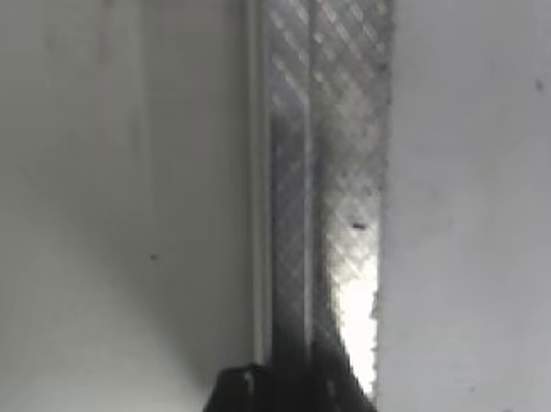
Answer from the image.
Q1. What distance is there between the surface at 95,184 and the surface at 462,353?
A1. 58 mm

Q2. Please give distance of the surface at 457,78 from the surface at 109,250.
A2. 51 mm

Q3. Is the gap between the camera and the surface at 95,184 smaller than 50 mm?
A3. no

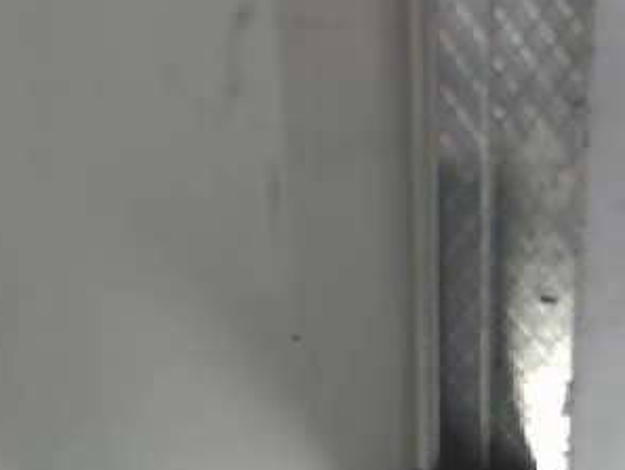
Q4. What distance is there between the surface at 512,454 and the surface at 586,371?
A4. 12 mm

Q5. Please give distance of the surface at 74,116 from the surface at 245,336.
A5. 29 mm

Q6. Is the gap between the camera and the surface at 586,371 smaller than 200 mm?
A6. yes

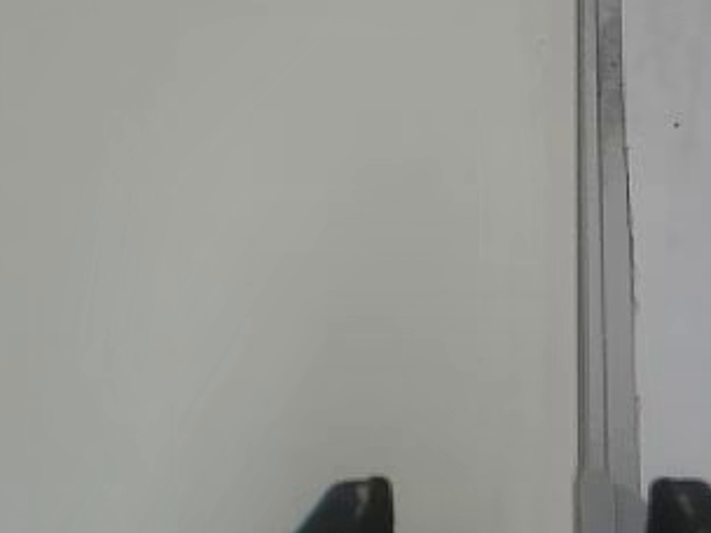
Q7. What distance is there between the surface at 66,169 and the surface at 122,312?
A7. 78 mm

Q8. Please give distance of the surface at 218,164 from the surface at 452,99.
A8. 100 mm

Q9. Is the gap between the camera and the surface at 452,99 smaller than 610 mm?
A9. yes

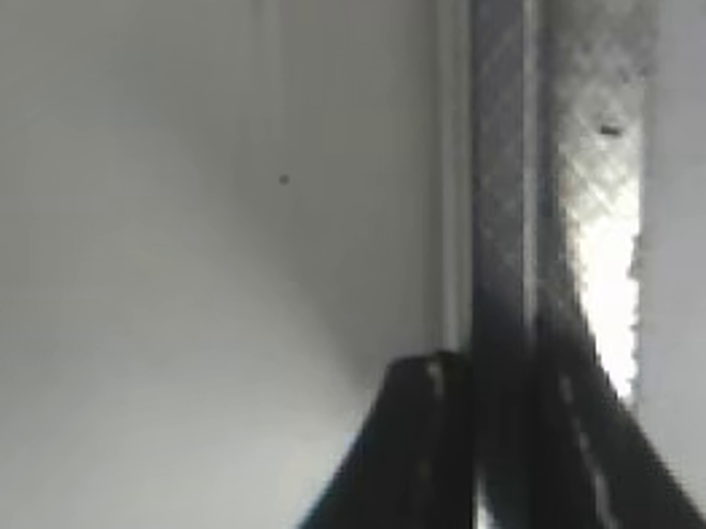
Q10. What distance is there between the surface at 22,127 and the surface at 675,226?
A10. 57 mm

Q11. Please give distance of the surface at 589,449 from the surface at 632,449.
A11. 5 mm

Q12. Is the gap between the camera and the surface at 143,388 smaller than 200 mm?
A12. yes

